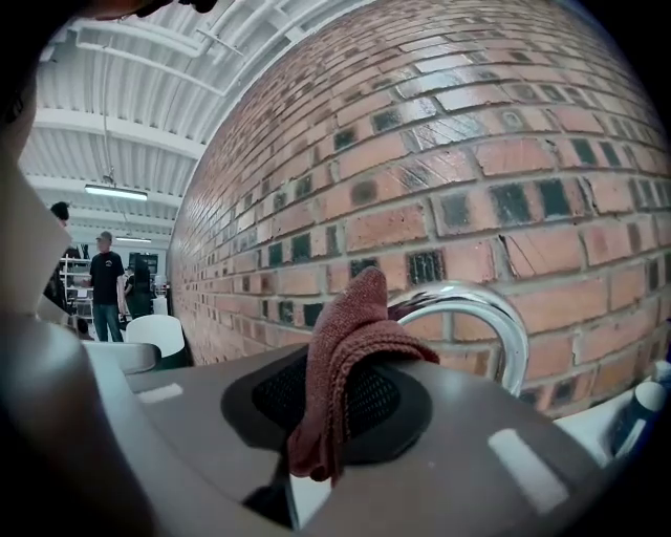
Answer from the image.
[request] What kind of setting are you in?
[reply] You are indoors, in a workshop-like space with a white corrugated ceiling and strip lights.
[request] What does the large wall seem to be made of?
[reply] The wall seems to be made of bricks with mortar between them.
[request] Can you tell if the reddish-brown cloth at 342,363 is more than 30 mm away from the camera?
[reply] Yes.
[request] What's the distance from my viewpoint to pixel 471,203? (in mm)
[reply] 145
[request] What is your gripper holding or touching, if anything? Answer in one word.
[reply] Cloth
